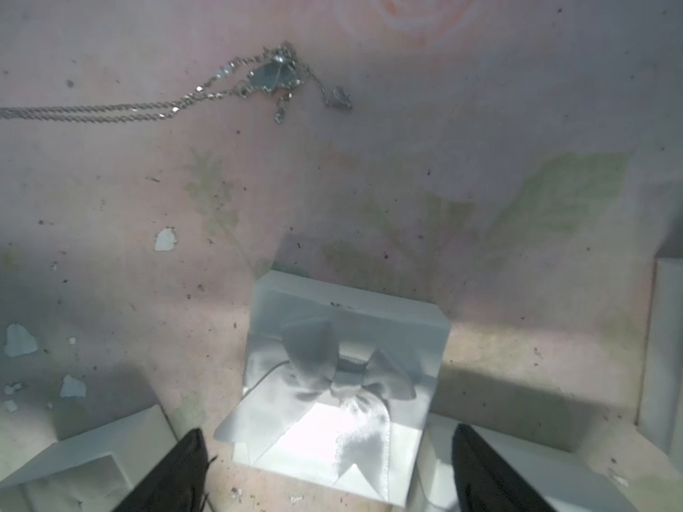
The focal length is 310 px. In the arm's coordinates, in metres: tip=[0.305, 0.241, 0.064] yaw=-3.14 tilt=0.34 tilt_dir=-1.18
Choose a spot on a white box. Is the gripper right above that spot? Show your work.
White box: at (76, 480)
Where the gripper would land: (332, 394)
Error right in the picture ≈ -0.119 m
Error up in the picture ≈ -0.051 m
Picture right, in the arm's axes = (cos(yaw), sin(yaw)) = (cos(-3.14), sin(-3.14)) = (-1.000, -0.002)
Picture up, in the arm's axes = (-sin(yaw), cos(yaw)) = (0.002, -1.000)
Move = error right × picture right + error up × picture up = -0.119 × (-1.000, -0.002) + (-0.051) × (0.002, -1.000) = (0.119, 0.051) m
Goal = tip + move = (0.305, 0.241) + (0.119, 0.051) = (0.424, 0.292) m
Distance to move = √(0.119² + 0.051²) = 0.129 m
Lined up (within 0.02 m)? 0.129 ≥ 0.02, so no
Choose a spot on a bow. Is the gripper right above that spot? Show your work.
Bow: at (313, 372)
Where the gripper would land: (332, 394)
Error right in the picture ≈ -0.007 m
Error up in the picture ≈ 0.009 m
Picture right, in the arm's axes = (cos(yaw), sin(yaw)) = (cos(-3.14), sin(-3.14)) = (-1.000, -0.002)
Picture up, in the arm's axes = (-sin(yaw), cos(yaw)) = (0.002, -1.000)
Move = error right × picture right + error up × picture up = -0.007 × (-1.000, -0.002) + 0.009 × (0.002, -1.000) = (0.007, -0.009) m
Goal = tip + move = (0.305, 0.241) + (0.007, -0.009) = (0.312, 0.232) m
Distance to move = √(0.007² + (-0.009)²) = 0.011 m
Lined up (within 0.02 m)? 0.011 < 0.02, so yes
